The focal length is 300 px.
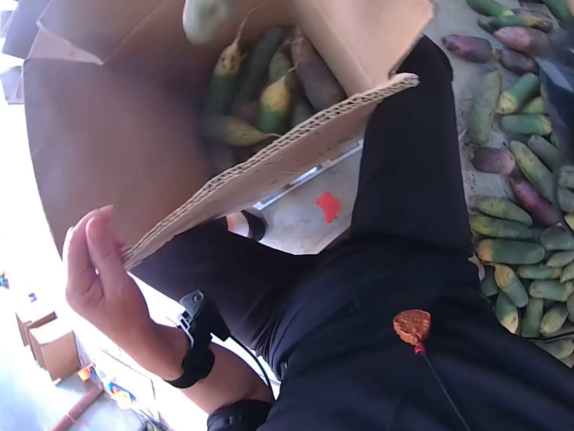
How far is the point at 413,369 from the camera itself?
0.187 meters

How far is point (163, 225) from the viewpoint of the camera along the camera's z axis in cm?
18.6

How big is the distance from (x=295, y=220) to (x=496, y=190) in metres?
0.548

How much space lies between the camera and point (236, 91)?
57.1 centimetres

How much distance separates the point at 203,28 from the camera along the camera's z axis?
186 millimetres

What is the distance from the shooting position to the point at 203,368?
0.270 meters

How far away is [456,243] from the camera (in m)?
0.389

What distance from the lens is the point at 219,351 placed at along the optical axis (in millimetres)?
309

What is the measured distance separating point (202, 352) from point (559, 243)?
0.795 m

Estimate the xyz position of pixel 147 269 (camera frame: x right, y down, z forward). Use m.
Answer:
(-0.206, 0.078, 0.395)

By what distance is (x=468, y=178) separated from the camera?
0.661 meters

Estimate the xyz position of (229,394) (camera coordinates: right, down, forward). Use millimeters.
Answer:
(-76, 202, 292)

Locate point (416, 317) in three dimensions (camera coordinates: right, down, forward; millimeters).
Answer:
(115, 96, 243)

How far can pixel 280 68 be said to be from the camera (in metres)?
0.557
